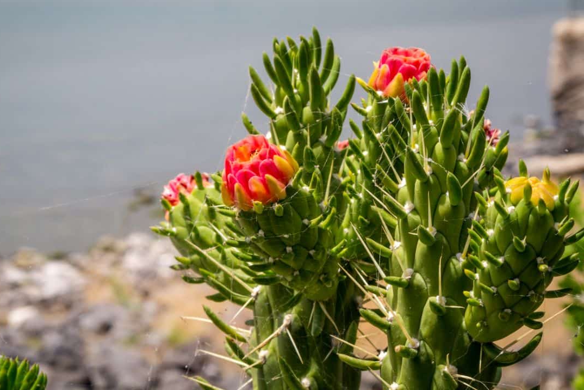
the pink and orange flower bud at (255, 172) aperture needed: 50 mm
depth reading for the pink and orange flower bud at (255, 172): 638 mm
